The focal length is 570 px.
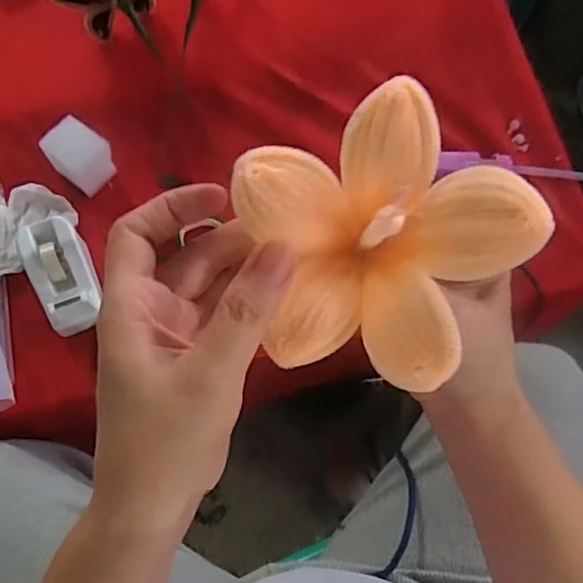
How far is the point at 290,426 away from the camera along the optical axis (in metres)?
0.978

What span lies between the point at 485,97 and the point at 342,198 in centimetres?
47.5

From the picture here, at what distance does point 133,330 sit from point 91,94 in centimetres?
48.8

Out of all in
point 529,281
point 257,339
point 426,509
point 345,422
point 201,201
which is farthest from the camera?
point 345,422

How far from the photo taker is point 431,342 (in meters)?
0.214

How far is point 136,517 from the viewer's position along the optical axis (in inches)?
8.37

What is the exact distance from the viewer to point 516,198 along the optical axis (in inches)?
8.38

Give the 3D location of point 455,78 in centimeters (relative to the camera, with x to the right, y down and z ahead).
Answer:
(17.9, -22.9, 65.7)

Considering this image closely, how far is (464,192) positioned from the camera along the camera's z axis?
222 millimetres

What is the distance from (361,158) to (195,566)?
439 mm

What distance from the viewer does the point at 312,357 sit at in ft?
0.771

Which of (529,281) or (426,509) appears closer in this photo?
(426,509)

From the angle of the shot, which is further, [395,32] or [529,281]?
[395,32]

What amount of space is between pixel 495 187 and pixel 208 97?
456 millimetres

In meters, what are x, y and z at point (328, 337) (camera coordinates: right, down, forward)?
(0.015, 0.020, 0.233)

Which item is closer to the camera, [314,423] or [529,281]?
[529,281]

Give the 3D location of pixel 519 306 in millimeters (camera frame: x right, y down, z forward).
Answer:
(223, 17, 567)

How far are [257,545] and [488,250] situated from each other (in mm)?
835

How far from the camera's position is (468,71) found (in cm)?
65.7

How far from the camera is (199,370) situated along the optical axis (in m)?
0.211

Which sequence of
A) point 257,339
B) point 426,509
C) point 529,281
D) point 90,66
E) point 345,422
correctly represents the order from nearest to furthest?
point 257,339 < point 426,509 < point 529,281 < point 90,66 < point 345,422

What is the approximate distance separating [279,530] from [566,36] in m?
1.417

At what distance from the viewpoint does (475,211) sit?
21.8cm
